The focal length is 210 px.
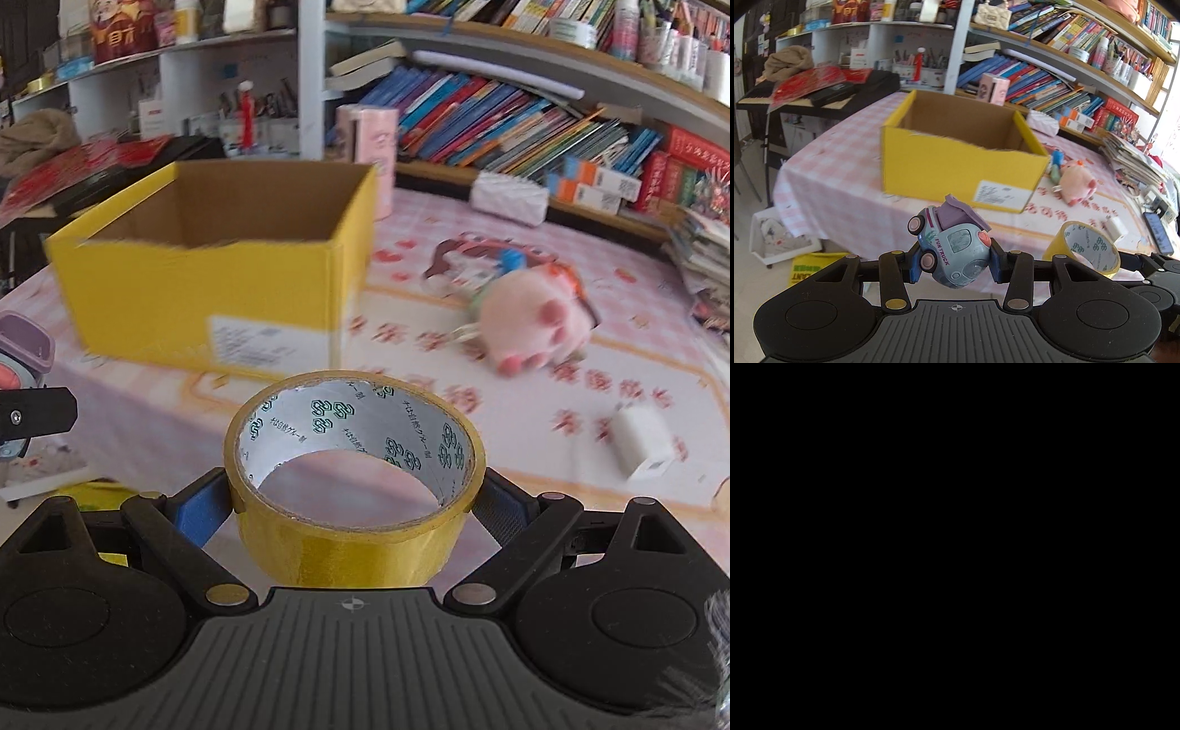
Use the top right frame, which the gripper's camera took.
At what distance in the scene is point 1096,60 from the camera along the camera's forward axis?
0.57 meters

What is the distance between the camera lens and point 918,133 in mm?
255

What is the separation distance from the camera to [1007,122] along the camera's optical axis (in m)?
0.47

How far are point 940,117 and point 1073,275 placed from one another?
439mm

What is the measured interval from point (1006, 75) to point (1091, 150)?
0.47 meters

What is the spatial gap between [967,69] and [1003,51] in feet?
0.57

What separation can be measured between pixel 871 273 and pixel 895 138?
0.21 meters

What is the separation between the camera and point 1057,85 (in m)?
0.71

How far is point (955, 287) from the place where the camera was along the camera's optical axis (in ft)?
0.37

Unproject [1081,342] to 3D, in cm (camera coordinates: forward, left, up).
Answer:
(3.8, -3.3, -4.0)

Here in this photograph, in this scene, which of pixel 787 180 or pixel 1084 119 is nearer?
pixel 787 180

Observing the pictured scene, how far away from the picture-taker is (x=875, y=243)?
0.38 meters

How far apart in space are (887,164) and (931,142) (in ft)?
0.25

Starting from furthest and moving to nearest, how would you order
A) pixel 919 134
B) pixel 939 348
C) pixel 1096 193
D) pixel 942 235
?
pixel 1096 193
pixel 919 134
pixel 942 235
pixel 939 348

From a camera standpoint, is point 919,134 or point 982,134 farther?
point 982,134

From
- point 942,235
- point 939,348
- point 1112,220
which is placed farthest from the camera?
point 1112,220

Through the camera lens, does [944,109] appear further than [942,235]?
Yes

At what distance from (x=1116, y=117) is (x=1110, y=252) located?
2.895 feet

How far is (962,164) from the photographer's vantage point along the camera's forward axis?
0.953 feet

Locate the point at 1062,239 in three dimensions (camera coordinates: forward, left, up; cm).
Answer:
(19.2, -10.8, -4.8)

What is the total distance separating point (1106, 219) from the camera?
40.3 centimetres

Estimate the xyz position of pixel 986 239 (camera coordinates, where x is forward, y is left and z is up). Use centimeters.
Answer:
(11.9, -1.7, -2.7)

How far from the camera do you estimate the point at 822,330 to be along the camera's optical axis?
4.1 centimetres
